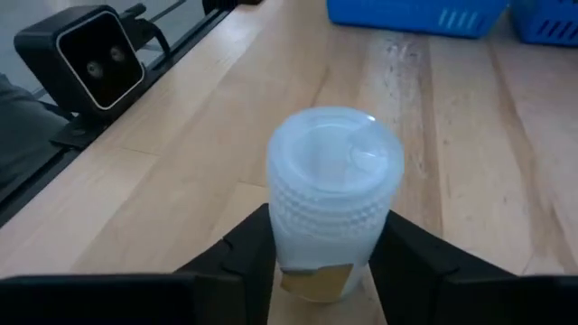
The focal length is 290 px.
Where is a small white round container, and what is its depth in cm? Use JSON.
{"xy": [334, 152], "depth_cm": 6.9}
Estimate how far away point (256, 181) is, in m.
0.141
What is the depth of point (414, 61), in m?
0.214
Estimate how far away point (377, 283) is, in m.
0.088
